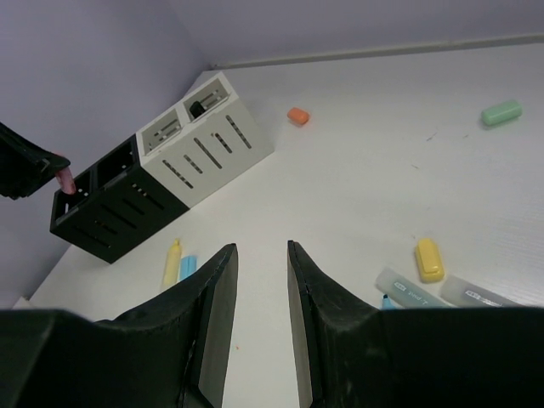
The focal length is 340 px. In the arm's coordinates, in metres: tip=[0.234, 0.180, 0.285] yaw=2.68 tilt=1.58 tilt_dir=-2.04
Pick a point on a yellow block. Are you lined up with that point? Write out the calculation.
Yellow block: pixel (427, 255)
Going straight down, the gripper lands at: (385, 381)
Error right in the image ≈ 0.075 m
Error up in the image ≈ 0.113 m
Image right, in the arm's axes = (cos(yaw), sin(yaw)) = (cos(2.68), sin(2.68)) = (-0.895, 0.445)
Image up, in the arm's axes = (-sin(yaw), cos(yaw)) = (-0.445, -0.895)
Move = error right × image right + error up × image up = 0.075 × (-0.895, 0.445) + 0.113 × (-0.445, -0.895) = (-0.117, -0.068) m
Target = tip + move = (0.234, 0.180) + (-0.117, -0.068) = (0.117, 0.112) m
Distance to move = √((-0.117)² + (-0.068)²) = 0.135 m
Lined up (within 0.02 m)? 0.135 ≥ 0.02, so no
